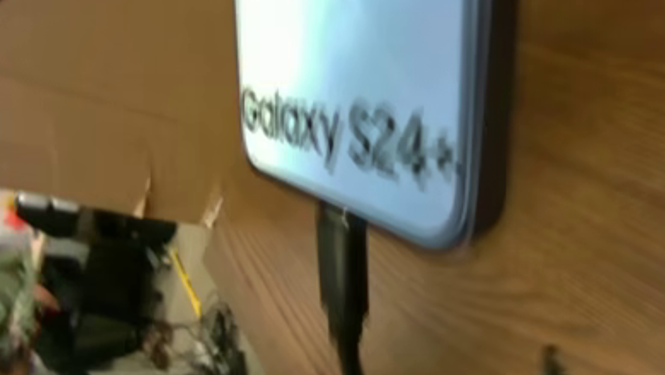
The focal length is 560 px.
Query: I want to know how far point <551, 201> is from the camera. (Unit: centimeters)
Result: Estimated at 36.9 centimeters.
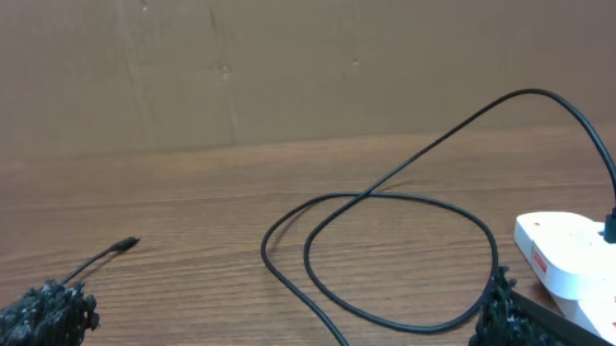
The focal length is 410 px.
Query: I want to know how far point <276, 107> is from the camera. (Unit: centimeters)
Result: Estimated at 62.3 centimeters.
